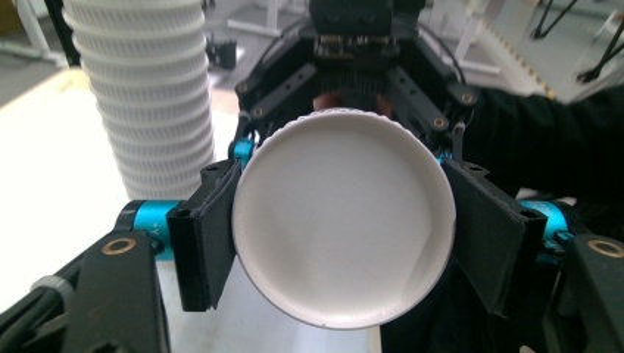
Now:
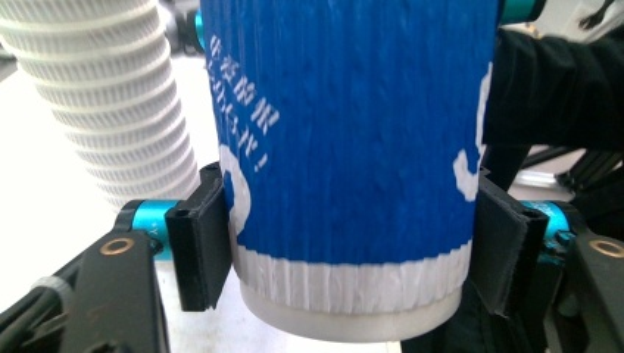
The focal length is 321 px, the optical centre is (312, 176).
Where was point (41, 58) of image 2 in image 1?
[113, 82]
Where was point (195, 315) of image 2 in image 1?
[197, 313]
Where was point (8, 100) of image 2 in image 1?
[44, 101]
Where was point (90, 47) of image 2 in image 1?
[152, 77]
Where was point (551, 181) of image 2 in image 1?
hidden
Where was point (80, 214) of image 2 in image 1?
[100, 211]
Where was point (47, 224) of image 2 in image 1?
[71, 217]
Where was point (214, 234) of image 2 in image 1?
on the gripper
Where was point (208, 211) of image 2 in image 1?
on the gripper
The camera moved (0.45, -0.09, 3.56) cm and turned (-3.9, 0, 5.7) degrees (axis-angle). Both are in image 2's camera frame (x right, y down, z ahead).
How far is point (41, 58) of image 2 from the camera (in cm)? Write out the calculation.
In image 1: (113, 82)
Lens distortion: small
With the camera's turn undone = (113, 82) rotated by (3.9, 0, -5.7) degrees = (99, 79)
Shift in x = 99 - 41 = 58 px
Pixels from centre = 99 - 312 = -213 px
Depth = (focal length * move right - pixels from centre * move ahead) / shift = (321 * 0.45 - (-213) * 3.56) / 58 = (144.45 - (-758.28)) / 58 = 902.73 / 58 = 15.6 cm
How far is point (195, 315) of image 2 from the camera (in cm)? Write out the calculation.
In image 1: (197, 313)
Lens distortion: small
With the camera's turn undone = (197, 313) rotated by (3.9, 0, -5.7) degrees = (213, 298)
Shift in x = 213 - 195 = 18 px
Pixels from centre = 213 - 312 = -99 px
Depth = (focal length * move right - pixels from centre * move ahead) / shift = (321 * 0.45 - (-99) * 3.56) / 18 = (144.45 - (-352.44)) / 18 = 496.89 / 18 = 27.6 cm
